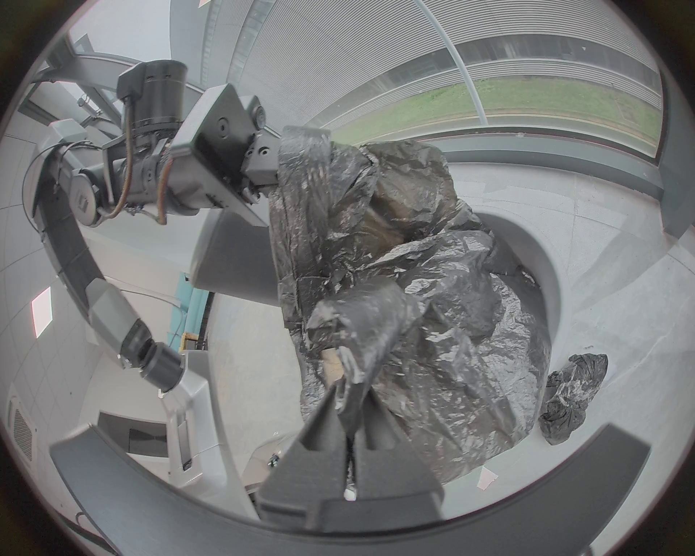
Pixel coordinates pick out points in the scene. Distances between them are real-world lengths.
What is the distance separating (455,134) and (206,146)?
0.638 metres

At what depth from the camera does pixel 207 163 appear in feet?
0.222

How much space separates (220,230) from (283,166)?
0.242 meters

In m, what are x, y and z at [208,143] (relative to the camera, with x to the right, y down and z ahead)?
(-0.063, -0.062, 0.062)

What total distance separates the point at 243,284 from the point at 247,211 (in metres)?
0.263

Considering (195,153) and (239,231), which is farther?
(239,231)

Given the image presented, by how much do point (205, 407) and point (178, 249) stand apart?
342.4 centimetres

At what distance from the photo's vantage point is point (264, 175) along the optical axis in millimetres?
94

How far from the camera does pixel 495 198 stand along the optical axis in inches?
14.05

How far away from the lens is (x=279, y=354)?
33.91 inches

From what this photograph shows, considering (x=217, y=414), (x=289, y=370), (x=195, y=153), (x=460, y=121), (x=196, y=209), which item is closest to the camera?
(x=195, y=153)

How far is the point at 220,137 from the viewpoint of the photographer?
68 millimetres

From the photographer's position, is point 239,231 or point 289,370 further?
point 289,370

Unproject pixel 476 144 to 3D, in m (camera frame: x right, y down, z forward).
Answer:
(0.346, -0.357, 0.369)

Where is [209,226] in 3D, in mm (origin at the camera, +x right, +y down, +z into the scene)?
(-224, -87, 260)

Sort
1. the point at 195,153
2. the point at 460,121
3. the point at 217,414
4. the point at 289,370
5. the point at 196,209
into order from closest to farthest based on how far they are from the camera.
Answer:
1. the point at 195,153
2. the point at 196,209
3. the point at 217,414
4. the point at 460,121
5. the point at 289,370

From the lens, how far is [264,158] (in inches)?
3.55

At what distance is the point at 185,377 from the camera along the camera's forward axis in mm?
258

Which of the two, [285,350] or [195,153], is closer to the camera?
[195,153]

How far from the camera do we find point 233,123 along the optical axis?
0.237ft

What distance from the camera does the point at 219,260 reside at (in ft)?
0.931

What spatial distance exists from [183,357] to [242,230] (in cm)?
28.7

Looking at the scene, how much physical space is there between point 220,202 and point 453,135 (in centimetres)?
63.3
